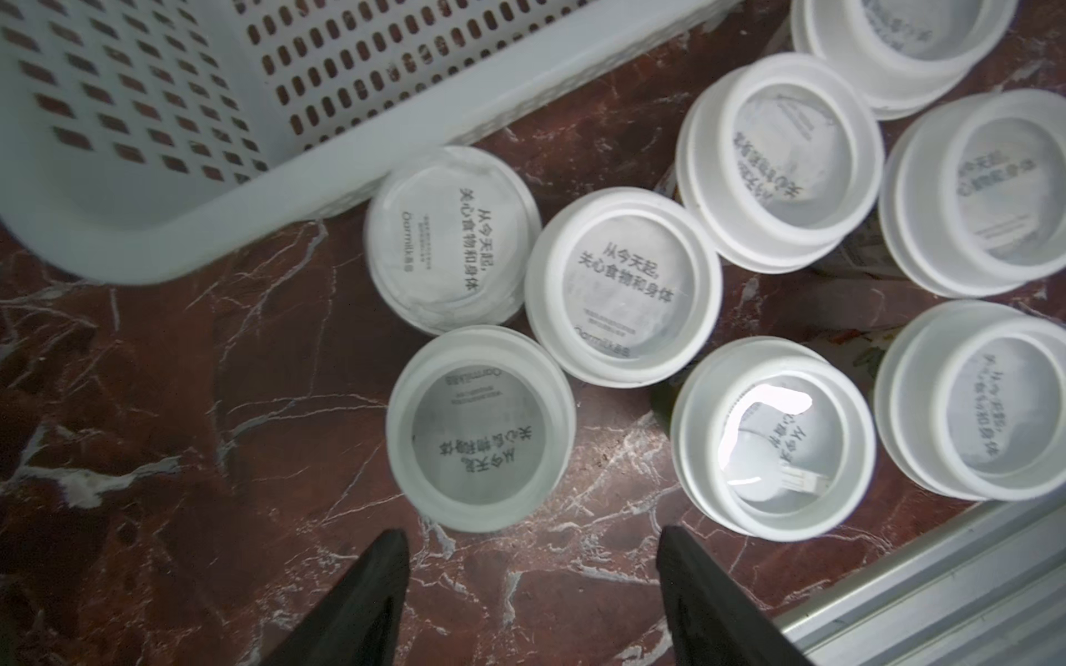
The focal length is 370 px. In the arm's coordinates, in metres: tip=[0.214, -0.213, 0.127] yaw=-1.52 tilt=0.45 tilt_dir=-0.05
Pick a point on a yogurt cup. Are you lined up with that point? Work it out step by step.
Yogurt cup: pixel (483, 412)
Going straight down, the gripper lands at: (526, 476)
Gap right in the image ≈ -0.016 m
Gap up in the image ≈ 0.021 m
Image right, in the arm's axes = (cos(yaw), sin(yaw)) = (cos(-1.52), sin(-1.52)) = (0.051, -0.999)
Image up, in the arm's axes = (-sin(yaw), cos(yaw)) = (0.999, 0.051)
Move = gap right × image right + gap up × image up = -0.016 × (0.051, -0.999) + 0.021 × (0.999, 0.051) = (0.020, 0.017) m
New position = tip + move = (0.214, -0.213) + (0.020, 0.017) = (0.234, -0.196) m
Length of the move = √(0.020² + 0.017²) = 0.026 m
Lined up (within 0.02 m)? 0.026 ≥ 0.02, so no
